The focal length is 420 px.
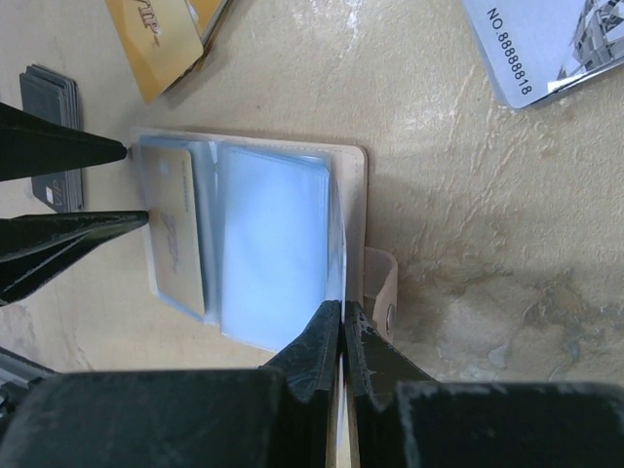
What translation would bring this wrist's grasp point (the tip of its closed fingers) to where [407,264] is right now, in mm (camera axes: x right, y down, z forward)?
(26, -16, 16)

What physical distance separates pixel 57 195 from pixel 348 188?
24.3cm

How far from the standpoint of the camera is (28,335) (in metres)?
0.470

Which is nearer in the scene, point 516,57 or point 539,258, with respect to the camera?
point 516,57

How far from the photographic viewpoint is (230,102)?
202 millimetres

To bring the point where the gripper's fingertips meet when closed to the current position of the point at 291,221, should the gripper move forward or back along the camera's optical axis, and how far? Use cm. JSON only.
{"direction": "forward", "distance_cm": 3.2}

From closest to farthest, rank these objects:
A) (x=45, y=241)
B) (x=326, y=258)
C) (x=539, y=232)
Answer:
(x=539, y=232) → (x=326, y=258) → (x=45, y=241)

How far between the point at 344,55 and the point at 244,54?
5.3 centimetres

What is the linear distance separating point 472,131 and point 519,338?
74 millimetres

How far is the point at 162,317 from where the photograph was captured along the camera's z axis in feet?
0.948

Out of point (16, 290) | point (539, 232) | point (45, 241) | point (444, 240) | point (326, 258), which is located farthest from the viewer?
point (16, 290)

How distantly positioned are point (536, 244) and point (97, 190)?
0.278m

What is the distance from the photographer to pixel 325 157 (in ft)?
0.559

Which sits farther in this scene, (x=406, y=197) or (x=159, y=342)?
(x=159, y=342)

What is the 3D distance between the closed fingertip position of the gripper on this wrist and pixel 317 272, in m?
0.034

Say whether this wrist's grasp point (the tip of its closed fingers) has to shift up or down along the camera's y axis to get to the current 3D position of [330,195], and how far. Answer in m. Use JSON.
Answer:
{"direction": "up", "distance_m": 0.043}

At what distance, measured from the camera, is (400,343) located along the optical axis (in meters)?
0.174

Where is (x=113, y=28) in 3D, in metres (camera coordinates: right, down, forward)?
(-0.109, -0.113, 0.244)

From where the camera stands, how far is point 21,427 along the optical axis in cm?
3.3

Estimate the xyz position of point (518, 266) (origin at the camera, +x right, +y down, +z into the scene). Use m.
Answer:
(0.069, 0.011, 0.136)

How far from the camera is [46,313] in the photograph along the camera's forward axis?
1.377 feet

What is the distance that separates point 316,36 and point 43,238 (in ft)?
0.477

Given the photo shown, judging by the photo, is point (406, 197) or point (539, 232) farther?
point (406, 197)

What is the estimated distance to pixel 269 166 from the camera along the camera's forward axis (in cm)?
18.0

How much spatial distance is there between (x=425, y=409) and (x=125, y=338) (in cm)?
34.2

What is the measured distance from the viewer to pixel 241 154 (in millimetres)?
189

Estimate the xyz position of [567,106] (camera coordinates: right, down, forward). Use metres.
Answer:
(0.075, -0.037, 0.117)
